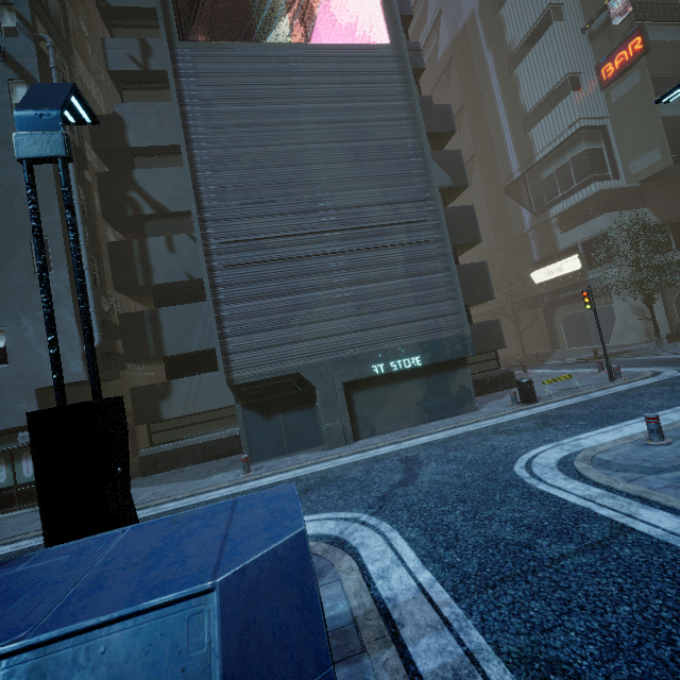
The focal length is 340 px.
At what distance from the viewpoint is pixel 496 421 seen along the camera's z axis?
11.4 metres

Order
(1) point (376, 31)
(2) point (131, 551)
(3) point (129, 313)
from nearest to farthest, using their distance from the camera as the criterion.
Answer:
1. (2) point (131, 551)
2. (3) point (129, 313)
3. (1) point (376, 31)

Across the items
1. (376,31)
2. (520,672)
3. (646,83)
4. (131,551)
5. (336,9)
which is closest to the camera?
(131,551)

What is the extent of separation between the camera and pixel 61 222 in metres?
12.2

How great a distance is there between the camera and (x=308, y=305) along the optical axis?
1213 cm

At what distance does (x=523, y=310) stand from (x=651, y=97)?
1865cm

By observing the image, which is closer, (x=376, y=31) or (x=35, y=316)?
(x=35, y=316)

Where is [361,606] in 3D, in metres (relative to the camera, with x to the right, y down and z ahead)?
(0.26, 3.20, 4.09)

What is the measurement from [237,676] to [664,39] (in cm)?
4223

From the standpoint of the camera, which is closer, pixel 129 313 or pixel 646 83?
pixel 129 313

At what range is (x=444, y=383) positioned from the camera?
13.1 meters

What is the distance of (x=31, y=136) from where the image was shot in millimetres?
3510

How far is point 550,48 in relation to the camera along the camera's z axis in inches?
1093

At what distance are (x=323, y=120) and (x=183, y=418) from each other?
516 inches

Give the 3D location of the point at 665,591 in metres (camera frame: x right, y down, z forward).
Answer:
(3.34, 2.58, 3.48)

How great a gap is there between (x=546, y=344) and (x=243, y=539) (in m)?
38.0

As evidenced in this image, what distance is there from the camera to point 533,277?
107 feet

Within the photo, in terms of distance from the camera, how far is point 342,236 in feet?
41.5

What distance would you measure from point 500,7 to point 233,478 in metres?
45.6

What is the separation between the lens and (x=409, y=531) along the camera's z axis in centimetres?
557

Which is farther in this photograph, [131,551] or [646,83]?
[646,83]

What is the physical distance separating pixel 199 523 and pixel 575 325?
117ft

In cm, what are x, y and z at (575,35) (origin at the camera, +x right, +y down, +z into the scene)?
(1895, -2451, 2738)
